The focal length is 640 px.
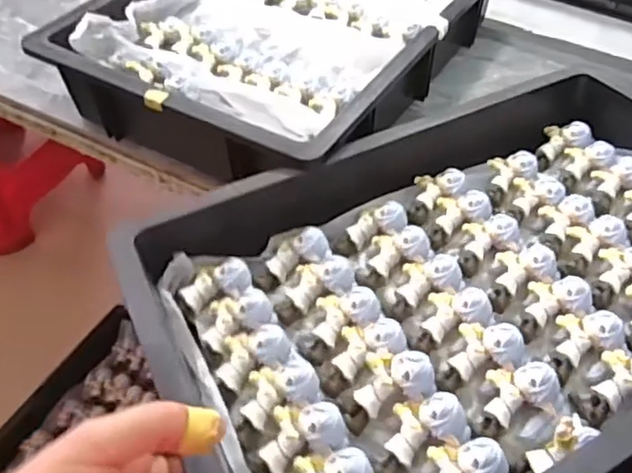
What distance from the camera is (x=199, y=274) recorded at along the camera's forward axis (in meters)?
0.480

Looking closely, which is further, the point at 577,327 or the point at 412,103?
the point at 412,103

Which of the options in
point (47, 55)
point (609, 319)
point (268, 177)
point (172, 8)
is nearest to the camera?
point (609, 319)

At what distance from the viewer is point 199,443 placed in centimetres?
27.8

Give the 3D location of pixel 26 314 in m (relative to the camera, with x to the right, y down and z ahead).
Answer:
(-0.858, 0.231, 2.093)

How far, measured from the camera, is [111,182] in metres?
1.882

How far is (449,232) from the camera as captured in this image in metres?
0.495

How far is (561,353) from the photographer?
393 millimetres

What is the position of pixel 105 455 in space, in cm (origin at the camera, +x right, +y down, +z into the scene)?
(-7.7, 8.3, 26.0)

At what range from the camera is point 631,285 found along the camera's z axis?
1.400 ft

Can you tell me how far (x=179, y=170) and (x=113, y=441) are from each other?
411mm

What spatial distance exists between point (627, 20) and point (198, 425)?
0.772 metres

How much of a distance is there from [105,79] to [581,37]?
0.558 m

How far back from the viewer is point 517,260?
46.0 cm

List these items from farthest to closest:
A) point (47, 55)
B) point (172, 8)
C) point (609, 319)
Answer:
point (172, 8), point (47, 55), point (609, 319)

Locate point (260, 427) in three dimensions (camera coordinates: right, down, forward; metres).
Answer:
(-0.030, 0.112, 0.389)

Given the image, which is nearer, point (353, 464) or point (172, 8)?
point (353, 464)

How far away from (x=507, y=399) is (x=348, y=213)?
20.8 cm

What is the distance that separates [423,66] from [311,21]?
13.8 cm

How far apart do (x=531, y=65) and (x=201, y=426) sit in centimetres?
61.2

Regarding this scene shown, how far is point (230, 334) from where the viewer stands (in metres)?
0.445

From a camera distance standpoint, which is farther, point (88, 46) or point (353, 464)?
point (88, 46)

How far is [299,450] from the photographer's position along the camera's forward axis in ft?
1.231
